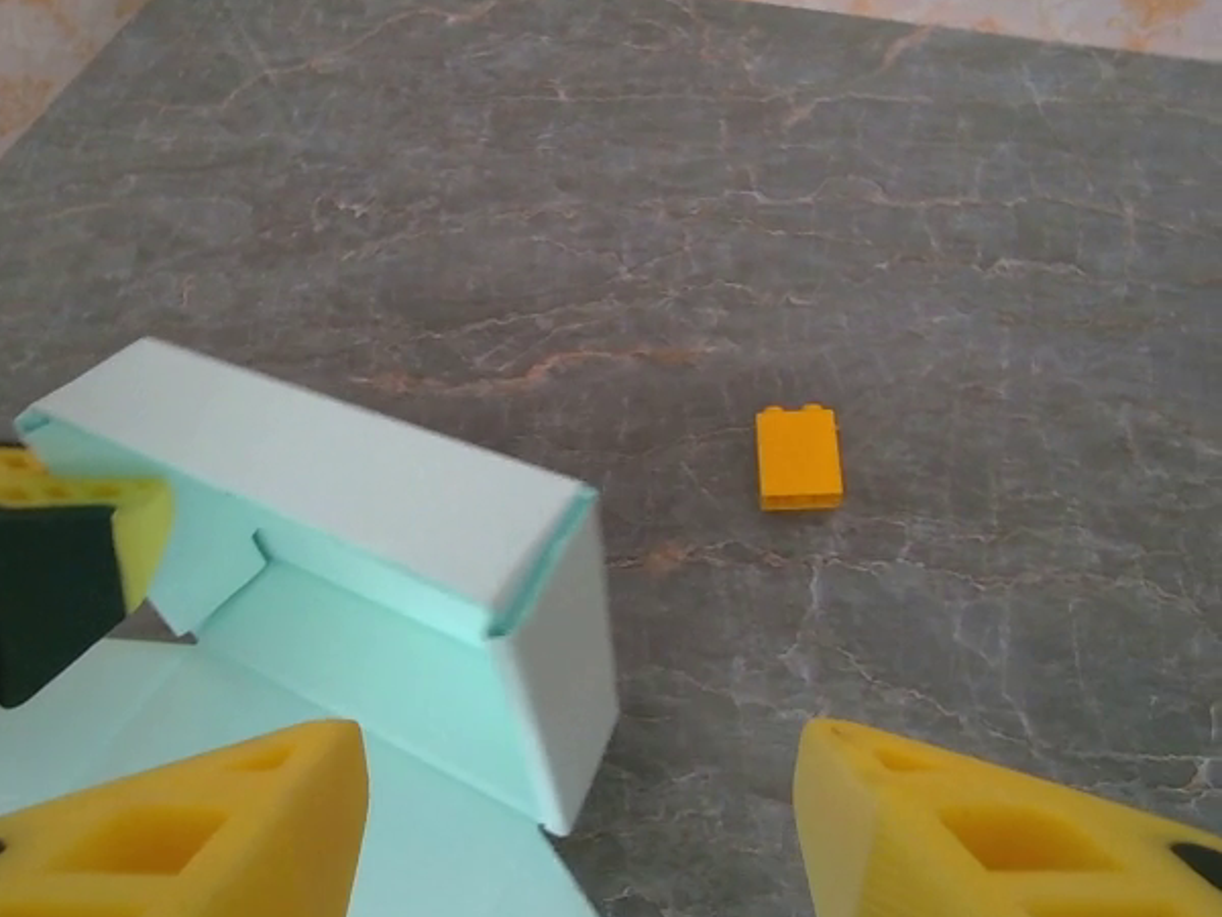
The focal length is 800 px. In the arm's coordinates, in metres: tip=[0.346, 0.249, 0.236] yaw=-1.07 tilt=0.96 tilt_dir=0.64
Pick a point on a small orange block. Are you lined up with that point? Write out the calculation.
Small orange block: pixel (799, 453)
Spot straight below the gripper: (700, 838)
Error right in the picture ≈ 0.052 m
Error up in the picture ≈ 0.141 m
Picture right, in the arm's axes = (cos(yaw), sin(yaw)) = (cos(-1.07), sin(-1.07)) = (0.480, -0.877)
Picture up, in the arm's axes = (-sin(yaw), cos(yaw)) = (0.877, 0.480)
Move = error right · picture right + error up · picture up = 0.052 · (0.480, -0.877) + 0.141 · (0.877, 0.480) = (0.149, 0.022) m
Target = tip + move = (0.346, 0.249) + (0.149, 0.022) = (0.495, 0.271) m
Distance to move = √(0.149² + 0.022²) = 0.151 m
Lined up (within 0.02 m)? 0.151 ≥ 0.02, so no
